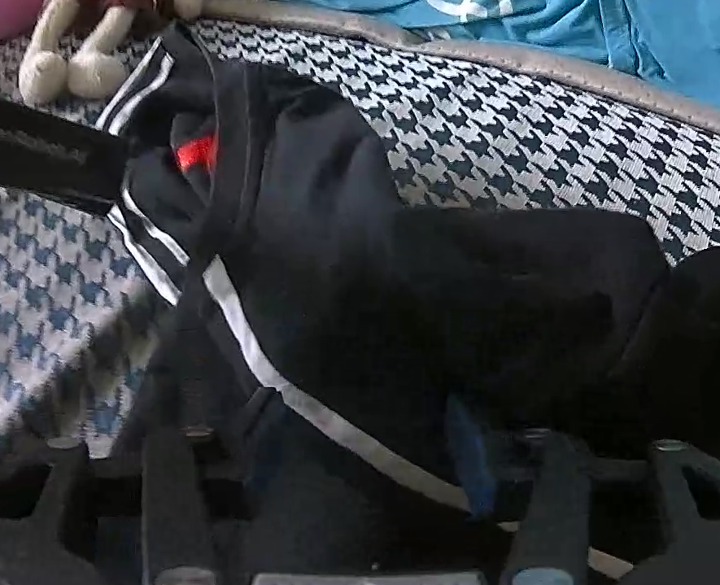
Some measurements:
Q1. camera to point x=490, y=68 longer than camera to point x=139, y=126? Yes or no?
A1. Yes

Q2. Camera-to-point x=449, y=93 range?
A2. 15.1 inches

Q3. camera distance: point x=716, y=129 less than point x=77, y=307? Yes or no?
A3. No

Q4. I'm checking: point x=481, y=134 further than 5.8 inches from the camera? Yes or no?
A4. Yes

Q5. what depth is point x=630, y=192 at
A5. 12.1 inches

